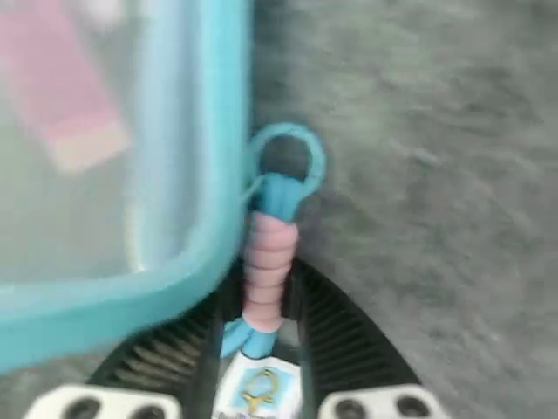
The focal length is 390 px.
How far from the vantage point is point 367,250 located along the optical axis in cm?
12.6

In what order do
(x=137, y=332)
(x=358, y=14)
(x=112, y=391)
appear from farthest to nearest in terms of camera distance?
(x=358, y=14), (x=137, y=332), (x=112, y=391)

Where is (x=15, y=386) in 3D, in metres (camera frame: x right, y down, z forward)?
(-0.102, 0.066, 0.146)

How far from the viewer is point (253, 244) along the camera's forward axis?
0.395ft

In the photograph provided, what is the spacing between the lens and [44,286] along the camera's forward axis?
0.136 metres

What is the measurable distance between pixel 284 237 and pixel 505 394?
0.301 ft

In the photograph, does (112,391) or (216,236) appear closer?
(112,391)

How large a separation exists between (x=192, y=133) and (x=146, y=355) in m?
0.067

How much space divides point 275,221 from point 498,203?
68 millimetres

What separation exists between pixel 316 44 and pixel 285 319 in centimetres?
8.6

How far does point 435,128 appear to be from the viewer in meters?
0.119

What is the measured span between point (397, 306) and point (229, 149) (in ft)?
0.241

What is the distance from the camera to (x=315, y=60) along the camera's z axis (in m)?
0.119

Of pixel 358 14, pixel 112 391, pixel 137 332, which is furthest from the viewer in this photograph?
pixel 358 14

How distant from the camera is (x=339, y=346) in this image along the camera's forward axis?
0.309 feet

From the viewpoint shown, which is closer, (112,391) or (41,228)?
(112,391)

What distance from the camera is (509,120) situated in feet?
0.382

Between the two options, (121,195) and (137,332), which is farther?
(121,195)

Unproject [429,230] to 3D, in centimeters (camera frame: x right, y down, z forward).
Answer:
(4.5, 0.6, 12.3)

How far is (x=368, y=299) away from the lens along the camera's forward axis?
0.129 metres

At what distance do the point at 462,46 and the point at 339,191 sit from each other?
2.15 inches

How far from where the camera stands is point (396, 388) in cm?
7.9

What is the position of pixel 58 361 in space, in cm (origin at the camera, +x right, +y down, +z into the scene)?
(-8.3, 5.5, 14.3)
